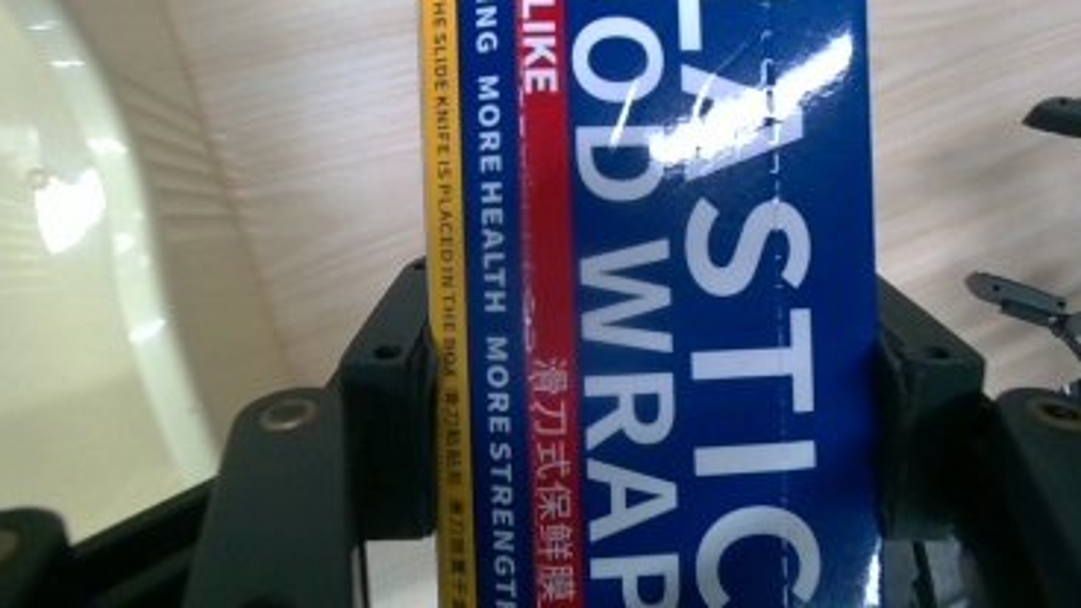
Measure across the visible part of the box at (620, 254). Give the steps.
True size ≈ 5.4 cm
Edge pixels: (430, 260), (871, 247)
Size in the image = √((871 − 430)² + (260 − 247)²) = 441 px
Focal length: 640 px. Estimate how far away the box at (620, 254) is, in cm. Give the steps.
Depth = focal length × true size ÷ size in the image = 640 × 5.4 ÷ 441 = 7.8 cm
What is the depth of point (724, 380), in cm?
7.8
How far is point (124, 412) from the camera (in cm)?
29.0
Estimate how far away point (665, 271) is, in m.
0.077
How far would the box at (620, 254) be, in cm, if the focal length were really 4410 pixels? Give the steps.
Depth = focal length × true size ÷ size in the image = 4410 × 5.4 ÷ 441 = 54.0 cm
